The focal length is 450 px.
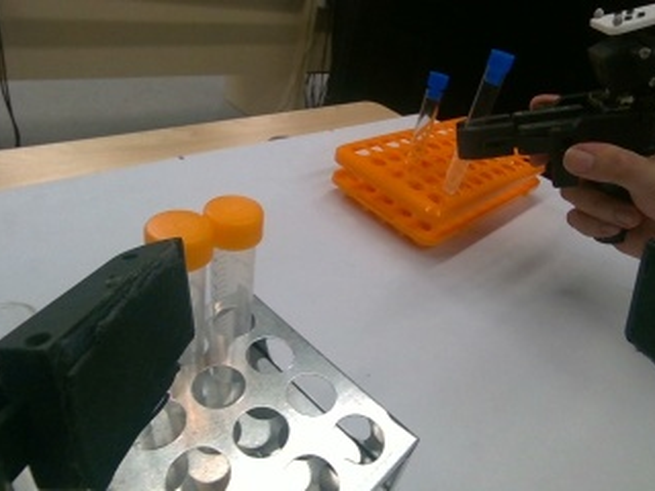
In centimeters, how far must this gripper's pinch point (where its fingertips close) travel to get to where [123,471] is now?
10.4

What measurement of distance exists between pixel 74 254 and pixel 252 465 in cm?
23.2

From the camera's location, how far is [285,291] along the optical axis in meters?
0.317

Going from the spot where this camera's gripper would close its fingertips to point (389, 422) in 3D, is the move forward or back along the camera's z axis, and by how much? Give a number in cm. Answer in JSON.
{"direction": "forward", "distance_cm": 5.1}

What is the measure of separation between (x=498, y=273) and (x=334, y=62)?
131.5cm

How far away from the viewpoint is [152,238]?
127mm

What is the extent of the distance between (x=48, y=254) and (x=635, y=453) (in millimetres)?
394

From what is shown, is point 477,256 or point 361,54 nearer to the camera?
point 477,256

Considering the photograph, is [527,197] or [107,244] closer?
[107,244]

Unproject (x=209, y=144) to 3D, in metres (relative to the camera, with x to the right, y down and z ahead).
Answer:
(-0.132, -0.115, 0.517)

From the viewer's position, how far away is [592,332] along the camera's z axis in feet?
1.103

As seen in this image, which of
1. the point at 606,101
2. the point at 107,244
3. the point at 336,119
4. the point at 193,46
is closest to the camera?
the point at 606,101

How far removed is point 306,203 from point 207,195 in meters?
0.087

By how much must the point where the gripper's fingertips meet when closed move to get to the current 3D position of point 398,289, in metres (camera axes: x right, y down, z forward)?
(0.036, 0.032, 0.229)

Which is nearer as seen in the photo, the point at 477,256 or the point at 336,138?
the point at 477,256

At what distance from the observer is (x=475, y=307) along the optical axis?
339 mm

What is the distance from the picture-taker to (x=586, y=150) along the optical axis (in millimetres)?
275

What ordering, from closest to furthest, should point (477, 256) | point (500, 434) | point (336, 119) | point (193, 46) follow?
point (500, 434) → point (477, 256) → point (336, 119) → point (193, 46)

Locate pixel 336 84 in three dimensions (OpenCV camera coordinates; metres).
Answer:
(0.035, -0.554, 1.533)

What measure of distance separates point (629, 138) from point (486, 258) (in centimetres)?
15.7

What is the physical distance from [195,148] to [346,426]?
1.338 ft

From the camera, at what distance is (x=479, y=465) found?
23.4cm

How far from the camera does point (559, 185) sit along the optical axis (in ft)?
1.022

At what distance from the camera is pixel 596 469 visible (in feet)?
0.793

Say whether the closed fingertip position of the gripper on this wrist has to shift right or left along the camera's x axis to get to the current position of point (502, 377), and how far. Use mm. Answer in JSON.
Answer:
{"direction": "right", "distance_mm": 98}

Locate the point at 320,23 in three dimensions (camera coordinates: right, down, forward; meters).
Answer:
(-0.025, -0.883, 1.767)

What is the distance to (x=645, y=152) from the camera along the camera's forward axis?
0.879ft
